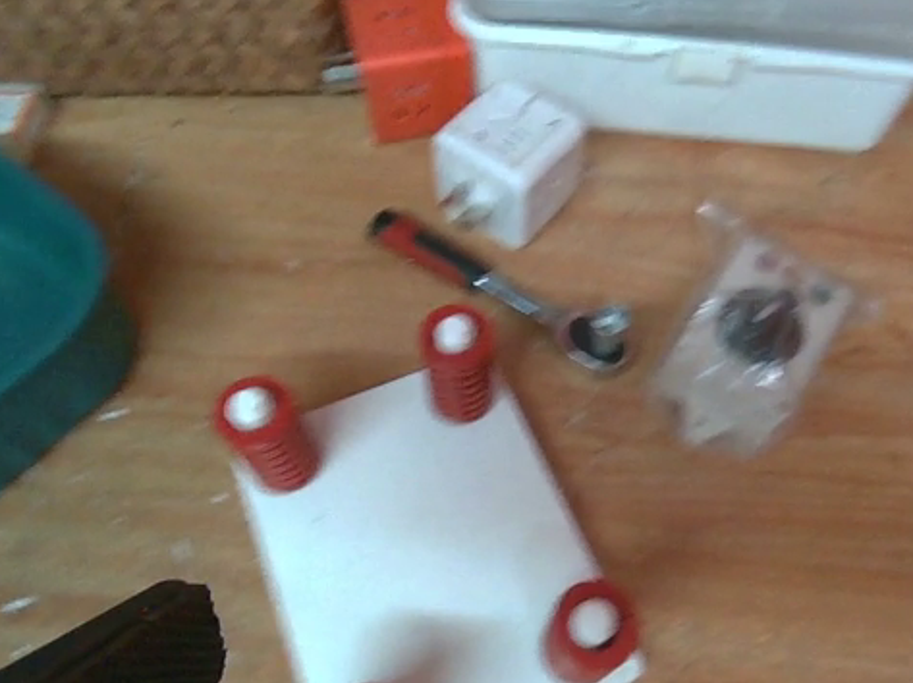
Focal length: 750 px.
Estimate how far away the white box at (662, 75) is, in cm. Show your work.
Physical span ≈ 23.9 cm
Endpoints: (475, 60), (908, 95)
Span in pixels = sqrt((908 - 475)^2 + (95 - 60)^2) = 434 px
Distance from the camera = focal length * physical span / span in pixels = 750 * 23.9 / 434 = 41.3 cm
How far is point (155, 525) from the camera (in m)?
0.317
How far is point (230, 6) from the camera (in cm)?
38.2
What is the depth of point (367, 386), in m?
0.357
